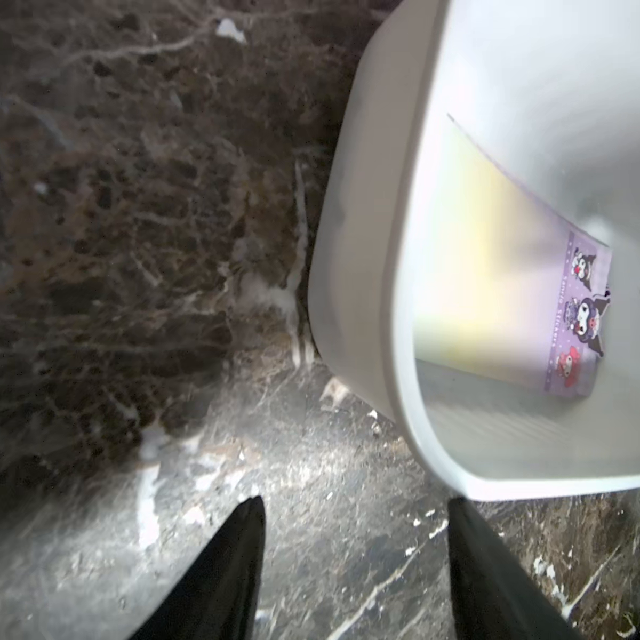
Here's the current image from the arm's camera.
Question: If you covered the left half of this photo with your hand, would most of the white storage box seen at x=568, y=85 still be visible?
Answer: yes

Question: Rotating the image by a full turn, which half holds the white storage box seen at x=568, y=85, right or left?
Answer: right

